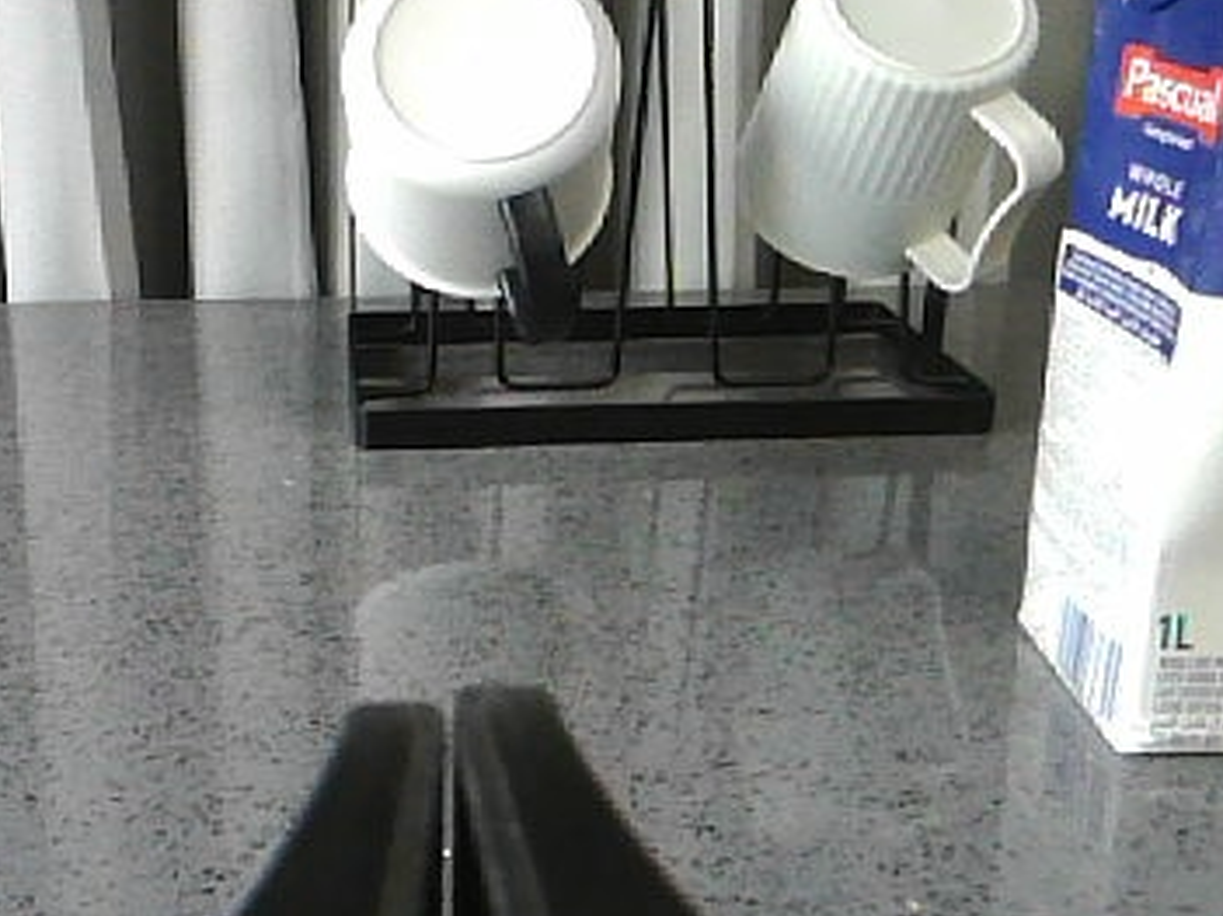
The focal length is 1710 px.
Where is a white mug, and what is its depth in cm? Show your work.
Location: (475, 53)
Opposite edges: (350, 126), (606, 149)
Size in pixels = sqrt((606 - 350)^2 + (149 - 126)^2) = 257 px
Physical size ≈ 7.8 cm
Depth = focal length * physical size / size in pixels = 1710 * 7.8 / 257 = 51.9 cm
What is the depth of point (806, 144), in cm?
56.4
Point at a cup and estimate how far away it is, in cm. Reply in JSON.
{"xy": [886, 106], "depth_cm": 53.4}
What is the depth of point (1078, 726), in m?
0.40
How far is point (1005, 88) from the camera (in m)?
0.53
